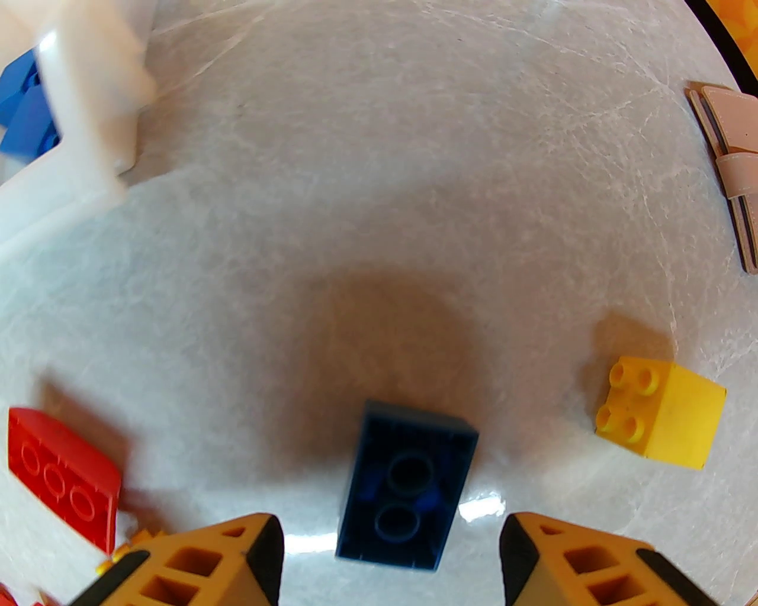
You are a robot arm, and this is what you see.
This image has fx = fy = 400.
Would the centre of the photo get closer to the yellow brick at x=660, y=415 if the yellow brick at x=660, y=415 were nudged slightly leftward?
yes
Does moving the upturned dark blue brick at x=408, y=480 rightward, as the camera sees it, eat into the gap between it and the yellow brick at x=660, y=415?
yes
